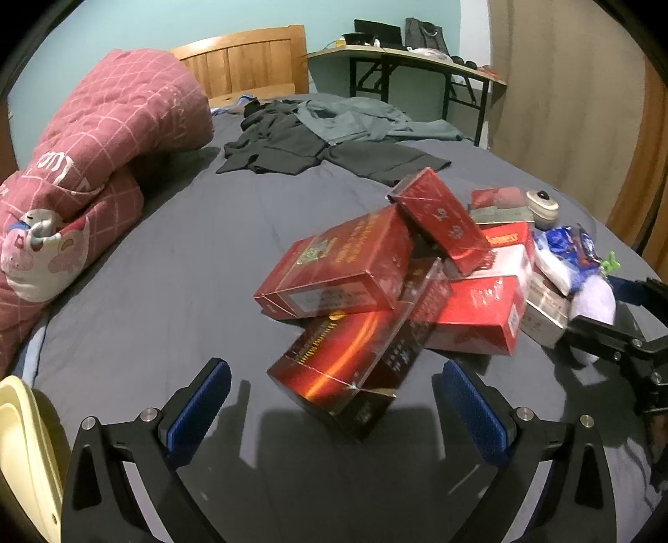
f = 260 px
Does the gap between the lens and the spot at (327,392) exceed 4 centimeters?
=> Yes
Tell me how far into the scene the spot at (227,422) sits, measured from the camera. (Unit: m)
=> 0.114 meters
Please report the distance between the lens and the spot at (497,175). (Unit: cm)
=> 31.5 centimeters
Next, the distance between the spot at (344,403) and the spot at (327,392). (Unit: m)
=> 0.010 meters
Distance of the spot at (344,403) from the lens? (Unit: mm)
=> 83 millimeters
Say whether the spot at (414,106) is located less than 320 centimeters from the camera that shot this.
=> Yes
